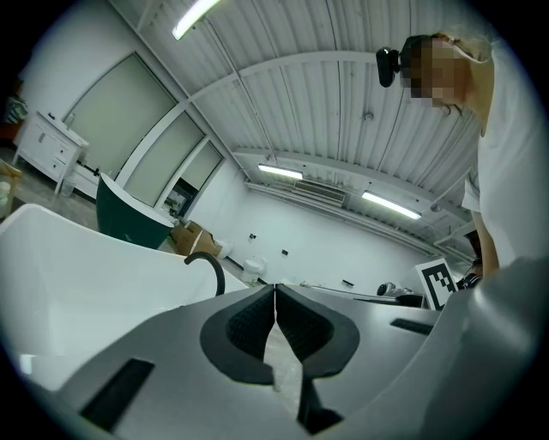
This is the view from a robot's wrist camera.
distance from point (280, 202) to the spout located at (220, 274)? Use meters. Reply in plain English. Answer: About 3.78 meters apart.
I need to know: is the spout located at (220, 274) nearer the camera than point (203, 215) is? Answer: yes
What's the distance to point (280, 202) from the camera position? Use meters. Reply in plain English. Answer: Depth: 4.04 meters.
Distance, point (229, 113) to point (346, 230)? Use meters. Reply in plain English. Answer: Looks like 3.90 meters.
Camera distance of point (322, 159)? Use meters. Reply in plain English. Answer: Looks like 2.22 meters.
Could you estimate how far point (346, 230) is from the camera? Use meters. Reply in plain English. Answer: Roughly 3.12 meters.
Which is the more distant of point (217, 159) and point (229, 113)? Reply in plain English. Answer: Point (217, 159) is the farther one.
